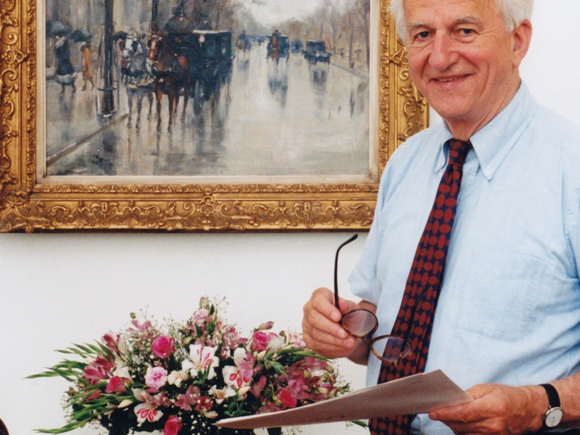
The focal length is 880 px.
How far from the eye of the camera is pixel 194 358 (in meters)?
2.10

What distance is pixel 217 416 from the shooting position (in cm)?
208

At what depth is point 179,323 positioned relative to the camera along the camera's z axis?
250 cm

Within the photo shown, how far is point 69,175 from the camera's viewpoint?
8.30 feet

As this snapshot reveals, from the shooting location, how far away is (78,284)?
8.38 feet

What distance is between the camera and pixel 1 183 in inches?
97.8

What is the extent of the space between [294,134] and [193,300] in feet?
1.88

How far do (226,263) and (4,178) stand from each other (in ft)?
2.27

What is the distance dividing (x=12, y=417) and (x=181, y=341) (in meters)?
0.73

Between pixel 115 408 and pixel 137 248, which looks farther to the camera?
pixel 137 248

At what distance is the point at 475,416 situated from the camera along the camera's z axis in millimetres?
1356

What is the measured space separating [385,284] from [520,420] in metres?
0.46

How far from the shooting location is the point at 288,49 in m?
2.58

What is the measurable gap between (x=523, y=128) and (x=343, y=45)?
3.42 feet

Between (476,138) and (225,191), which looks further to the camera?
(225,191)

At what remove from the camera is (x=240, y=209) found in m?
2.55

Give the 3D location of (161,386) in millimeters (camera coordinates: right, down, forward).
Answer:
(-306, 403, 2080)

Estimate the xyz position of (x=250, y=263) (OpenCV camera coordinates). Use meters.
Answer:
(-0.12, 0.14, 2.60)

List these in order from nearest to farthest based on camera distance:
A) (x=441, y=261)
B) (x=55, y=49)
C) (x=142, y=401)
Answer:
(x=441, y=261) < (x=142, y=401) < (x=55, y=49)

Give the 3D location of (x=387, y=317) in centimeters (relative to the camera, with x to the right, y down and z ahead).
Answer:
(19, 20, 174)

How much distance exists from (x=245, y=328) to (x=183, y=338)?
17.4 inches

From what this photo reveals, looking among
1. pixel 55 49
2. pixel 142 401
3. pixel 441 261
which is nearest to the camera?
pixel 441 261

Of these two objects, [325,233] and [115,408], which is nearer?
[115,408]
